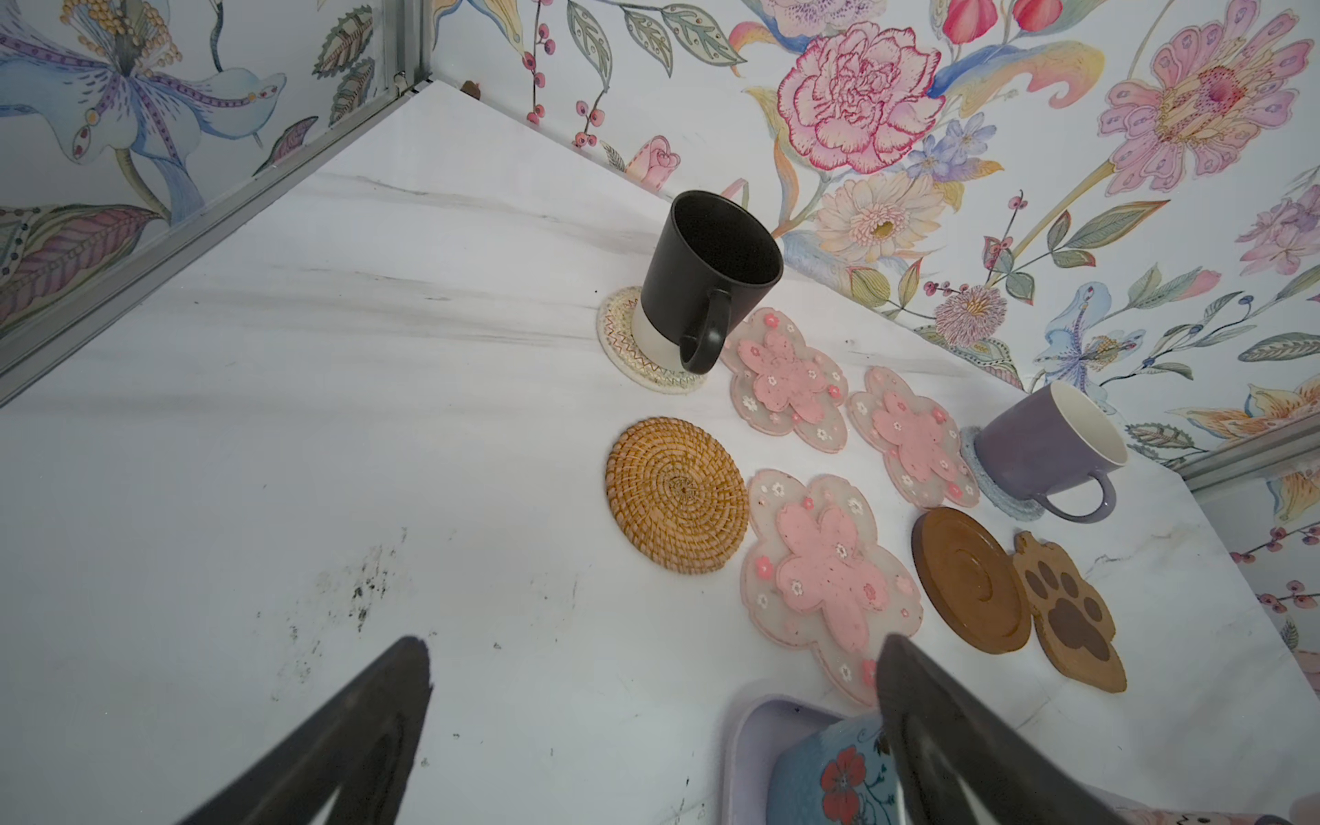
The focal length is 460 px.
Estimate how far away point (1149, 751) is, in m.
0.368
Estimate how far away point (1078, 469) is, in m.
0.415
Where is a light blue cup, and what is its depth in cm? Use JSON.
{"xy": [832, 780], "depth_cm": 19.3}
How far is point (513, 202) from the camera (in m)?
0.419
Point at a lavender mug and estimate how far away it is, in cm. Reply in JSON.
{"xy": [1052, 445], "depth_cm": 42.1}
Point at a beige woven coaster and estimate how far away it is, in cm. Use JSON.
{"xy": [676, 491], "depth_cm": 31.9}
